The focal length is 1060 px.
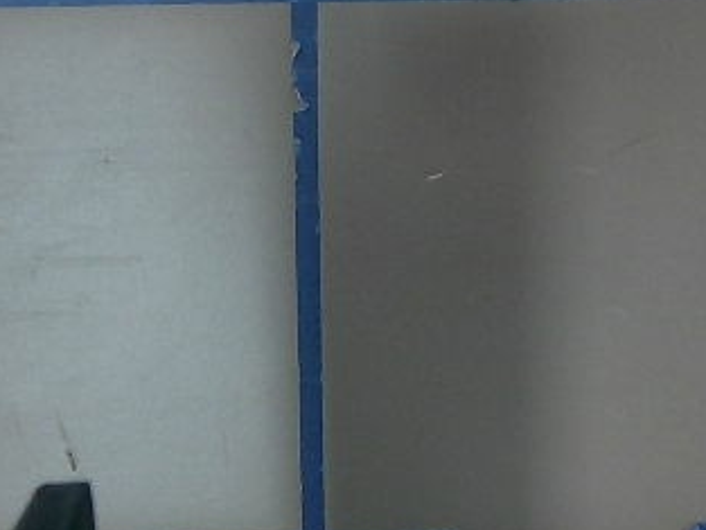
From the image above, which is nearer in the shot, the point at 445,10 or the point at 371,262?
the point at 445,10

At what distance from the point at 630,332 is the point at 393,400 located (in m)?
0.103

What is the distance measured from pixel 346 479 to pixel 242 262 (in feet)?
0.351

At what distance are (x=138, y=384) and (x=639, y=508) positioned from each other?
0.736 ft

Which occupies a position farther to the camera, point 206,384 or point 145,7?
point 206,384

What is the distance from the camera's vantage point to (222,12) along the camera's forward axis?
0.395 metres

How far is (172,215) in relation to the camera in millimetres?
416

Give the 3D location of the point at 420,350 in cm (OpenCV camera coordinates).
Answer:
(2.8, 3.6, 44.0)

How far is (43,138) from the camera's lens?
15.93 inches

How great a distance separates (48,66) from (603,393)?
262 mm

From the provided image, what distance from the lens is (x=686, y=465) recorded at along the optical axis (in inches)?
18.19

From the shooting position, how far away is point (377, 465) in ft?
1.491

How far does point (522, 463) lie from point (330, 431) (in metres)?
0.084

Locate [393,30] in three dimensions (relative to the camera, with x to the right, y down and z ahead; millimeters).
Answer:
(15, -89, 400)

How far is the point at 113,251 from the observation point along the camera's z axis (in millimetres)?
419

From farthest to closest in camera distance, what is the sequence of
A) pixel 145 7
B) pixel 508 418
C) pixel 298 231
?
pixel 508 418 > pixel 298 231 > pixel 145 7

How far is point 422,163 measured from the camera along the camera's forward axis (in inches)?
16.39

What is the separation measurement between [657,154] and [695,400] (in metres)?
0.110

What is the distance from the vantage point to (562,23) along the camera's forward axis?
40.3cm

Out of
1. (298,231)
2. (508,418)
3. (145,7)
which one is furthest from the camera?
(508,418)

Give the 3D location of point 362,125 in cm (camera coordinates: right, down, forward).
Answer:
(0.3, -5.5, 41.1)

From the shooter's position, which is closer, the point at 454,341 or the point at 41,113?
the point at 41,113

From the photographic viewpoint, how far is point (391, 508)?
461 mm
